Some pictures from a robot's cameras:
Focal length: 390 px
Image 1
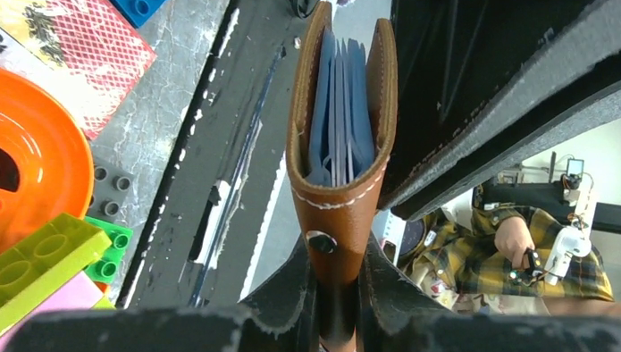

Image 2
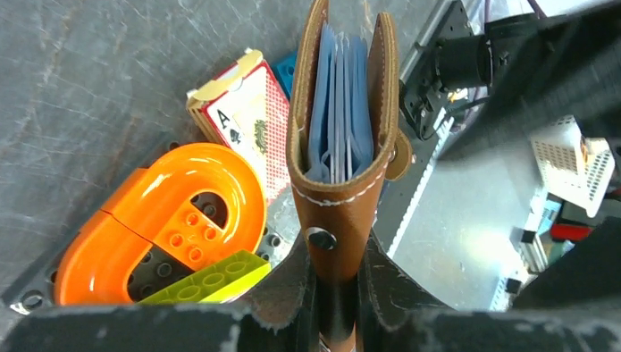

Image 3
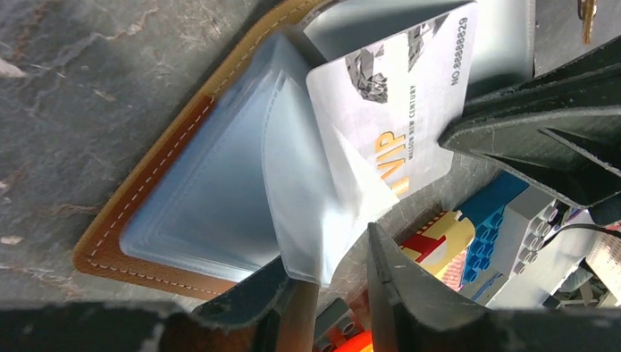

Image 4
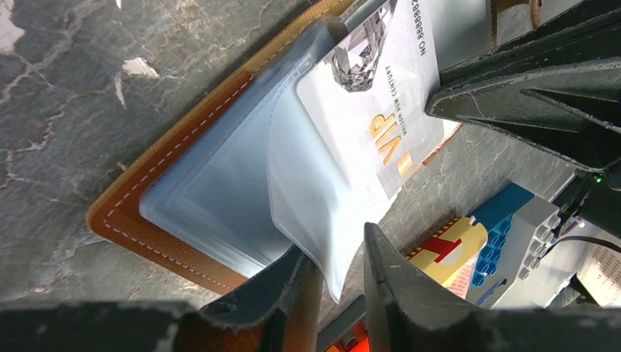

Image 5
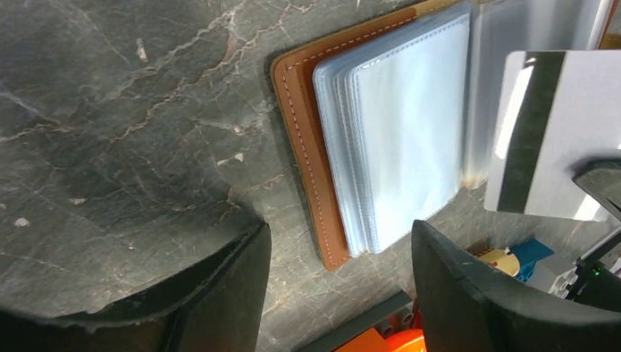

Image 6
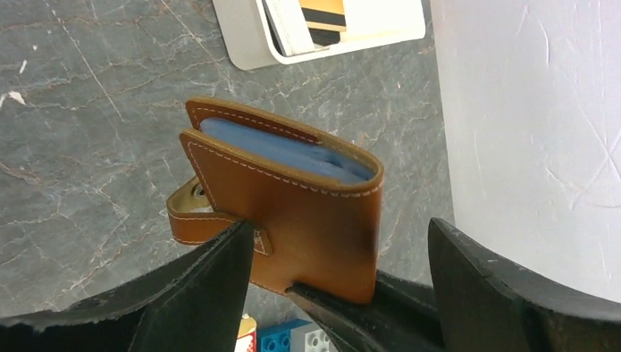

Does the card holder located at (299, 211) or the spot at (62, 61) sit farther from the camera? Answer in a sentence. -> Of the two, the card holder located at (299, 211) and the spot at (62, 61), the farther is the spot at (62, 61).
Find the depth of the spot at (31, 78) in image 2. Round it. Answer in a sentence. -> The range from the camera to the spot at (31, 78) in image 2 is 22 centimeters.
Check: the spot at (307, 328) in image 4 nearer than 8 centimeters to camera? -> No
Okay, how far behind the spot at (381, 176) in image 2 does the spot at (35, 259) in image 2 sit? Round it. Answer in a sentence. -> Along the viewing axis, the spot at (35, 259) in image 2 lies beyond the spot at (381, 176) in image 2 by 15 centimeters.
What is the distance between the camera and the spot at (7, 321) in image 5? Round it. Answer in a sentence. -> The distance between the camera and the spot at (7, 321) in image 5 comes out to 4 centimeters.
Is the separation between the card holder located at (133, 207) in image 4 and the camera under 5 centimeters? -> No
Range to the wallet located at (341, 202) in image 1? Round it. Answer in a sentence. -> The photo places the wallet located at (341, 202) in image 1 at a depth of 7 centimeters.
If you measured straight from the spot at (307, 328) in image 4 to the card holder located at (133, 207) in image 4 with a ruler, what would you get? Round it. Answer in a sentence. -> The direct distance between the spot at (307, 328) in image 4 and the card holder located at (133, 207) in image 4 works out to 6 centimeters.
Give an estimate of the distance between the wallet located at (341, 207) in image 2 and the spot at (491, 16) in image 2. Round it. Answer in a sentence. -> The distance from the wallet located at (341, 207) in image 2 to the spot at (491, 16) in image 2 is 64 centimeters.
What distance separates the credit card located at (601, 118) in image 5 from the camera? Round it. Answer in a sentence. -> The range from the camera to the credit card located at (601, 118) in image 5 is 14 centimeters.
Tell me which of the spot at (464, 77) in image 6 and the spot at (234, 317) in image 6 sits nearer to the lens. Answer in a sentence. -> Between the spot at (464, 77) in image 6 and the spot at (234, 317) in image 6, the one more in the foreground is the spot at (234, 317) in image 6.
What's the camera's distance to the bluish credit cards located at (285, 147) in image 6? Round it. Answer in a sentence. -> The bluish credit cards located at (285, 147) in image 6 is at a depth of 14 centimeters.
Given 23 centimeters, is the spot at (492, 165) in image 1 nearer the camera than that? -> Yes
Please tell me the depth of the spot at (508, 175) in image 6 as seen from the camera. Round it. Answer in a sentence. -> The depth of the spot at (508, 175) in image 6 is 63 centimeters.
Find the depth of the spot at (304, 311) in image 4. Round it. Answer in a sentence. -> The depth of the spot at (304, 311) in image 4 is 10 centimeters.
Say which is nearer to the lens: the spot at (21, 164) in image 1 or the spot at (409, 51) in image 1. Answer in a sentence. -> Looking at the spot at (21, 164) in image 1 and the spot at (409, 51) in image 1, the camera sits closer to the spot at (409, 51) in image 1.
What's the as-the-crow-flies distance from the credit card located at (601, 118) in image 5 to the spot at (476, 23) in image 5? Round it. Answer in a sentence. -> In the real scene, the credit card located at (601, 118) in image 5 and the spot at (476, 23) in image 5 are separated by 6 centimeters, point to point.
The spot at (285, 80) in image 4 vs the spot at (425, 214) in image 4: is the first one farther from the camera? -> No
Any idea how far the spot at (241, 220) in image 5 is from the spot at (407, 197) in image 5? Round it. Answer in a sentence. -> The spot at (241, 220) in image 5 and the spot at (407, 197) in image 5 sit about 7 centimeters from each other.
